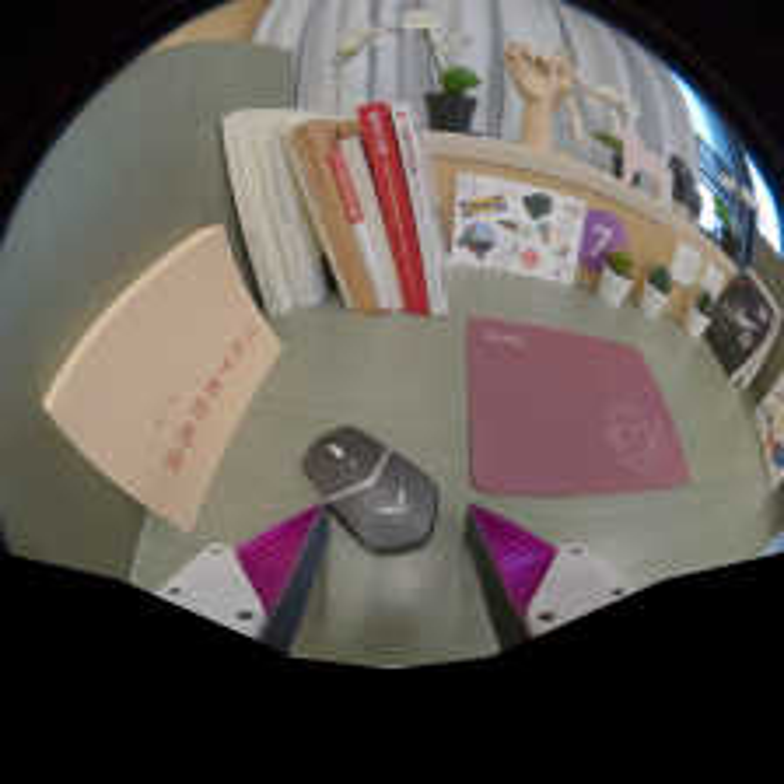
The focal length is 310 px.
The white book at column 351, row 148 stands 0.195 metres high.
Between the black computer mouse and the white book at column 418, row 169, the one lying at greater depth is the white book.
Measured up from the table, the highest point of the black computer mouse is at 0.031 metres.
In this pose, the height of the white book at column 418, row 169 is 0.214 metres.
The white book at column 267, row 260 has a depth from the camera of 0.304 metres.
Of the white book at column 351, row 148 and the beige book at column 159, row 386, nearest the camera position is the beige book.
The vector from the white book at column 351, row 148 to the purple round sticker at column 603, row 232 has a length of 0.416 metres.
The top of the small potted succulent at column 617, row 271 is 0.089 metres above the table.
